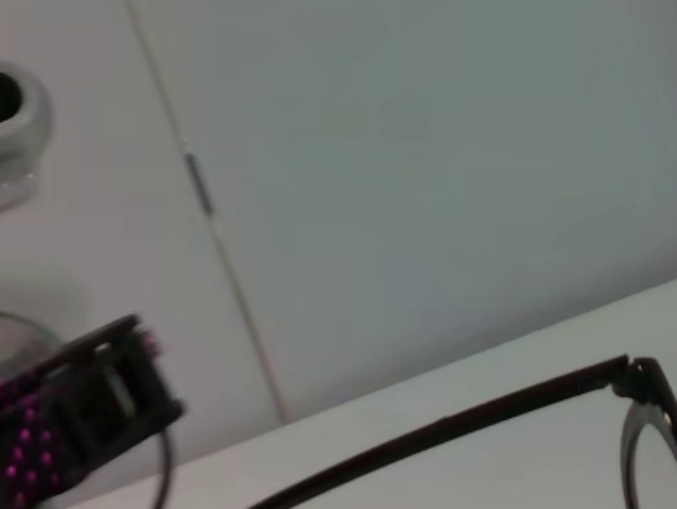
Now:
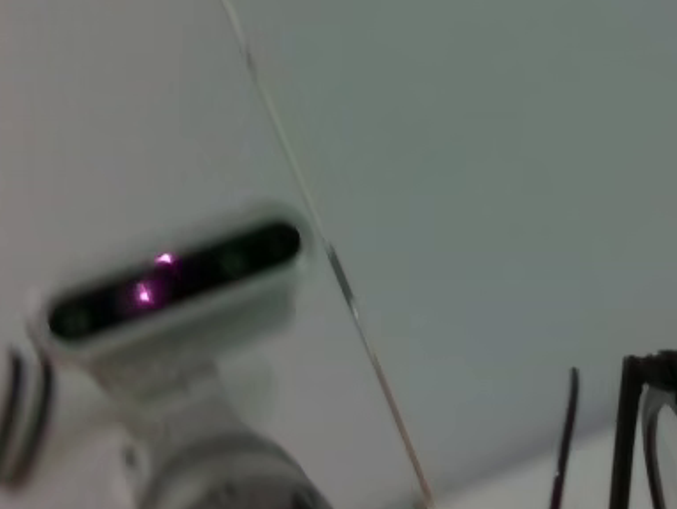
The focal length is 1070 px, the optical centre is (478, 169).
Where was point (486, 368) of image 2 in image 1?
[346, 288]
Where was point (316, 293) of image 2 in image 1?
[172, 203]
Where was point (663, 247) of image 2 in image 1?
[533, 179]
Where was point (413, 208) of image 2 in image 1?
[281, 122]
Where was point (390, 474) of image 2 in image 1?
[240, 389]
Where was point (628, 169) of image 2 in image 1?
[504, 99]
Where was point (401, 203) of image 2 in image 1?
[268, 116]
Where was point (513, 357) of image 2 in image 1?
[374, 279]
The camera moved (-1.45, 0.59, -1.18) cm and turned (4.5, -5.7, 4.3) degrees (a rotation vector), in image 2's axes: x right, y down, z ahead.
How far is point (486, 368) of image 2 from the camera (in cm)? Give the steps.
Match in image 1: (346, 288)
Lens distortion: small
Without the rotation = (346, 288) rotated by (-4.5, 5.7, -4.3) degrees = (465, 379)
Shift in x = 465 − 486 = -21 px
Pixels from centre = 465 − 478 = -13 px
Depth = (focal length × move right − pixels from centre × move ahead) ÷ shift = (1070 × (-1.45) − (-13) × (-1.18)) ÷ (-21) = (-1551.5 − 15.34) ÷ (-21) = -1566.84 ÷ (-21) = 74.6 cm
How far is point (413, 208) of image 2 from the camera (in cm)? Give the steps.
Match in image 1: (281, 122)
Lens distortion: small
Without the rotation = (281, 122) rotated by (-4.5, 5.7, -4.3) degrees = (390, 217)
Shift in x = 390 − 413 = -23 px
Pixels from centre = 390 − 478 = -88 px
Depth = (focal length × move right − pixels from centre × move ahead) ÷ shift = (1070 × (-1.45) − (-88) × (-1.18)) ÷ (-23) = (-1551.5 − 103.84) ÷ (-23) = -1655.34 ÷ (-23) = 72.0 cm
